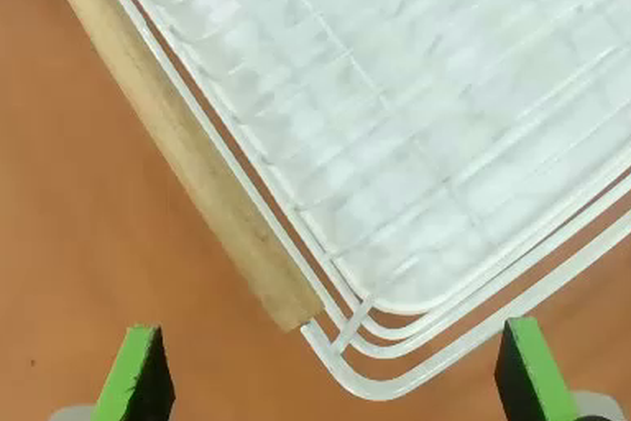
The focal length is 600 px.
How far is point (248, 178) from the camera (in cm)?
30.1
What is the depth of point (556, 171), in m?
0.281
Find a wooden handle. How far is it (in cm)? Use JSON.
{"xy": [219, 196], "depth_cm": 16.2}
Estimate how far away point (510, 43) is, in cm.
29.1
